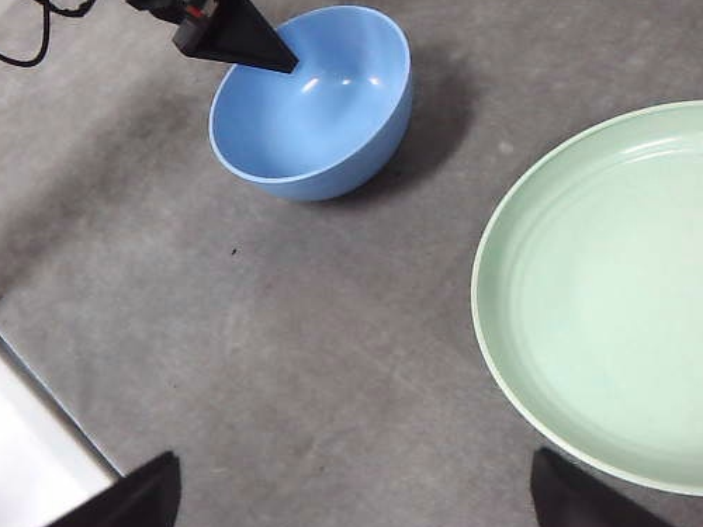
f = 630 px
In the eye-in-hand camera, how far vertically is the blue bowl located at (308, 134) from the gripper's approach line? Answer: up: 3.2 centimetres
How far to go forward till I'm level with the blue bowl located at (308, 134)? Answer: ~36.0 centimetres
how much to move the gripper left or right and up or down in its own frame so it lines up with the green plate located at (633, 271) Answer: right: 14.2 centimetres and down: 2.4 centimetres
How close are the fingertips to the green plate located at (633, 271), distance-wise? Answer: ~25.3 centimetres
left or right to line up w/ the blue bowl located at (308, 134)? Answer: left
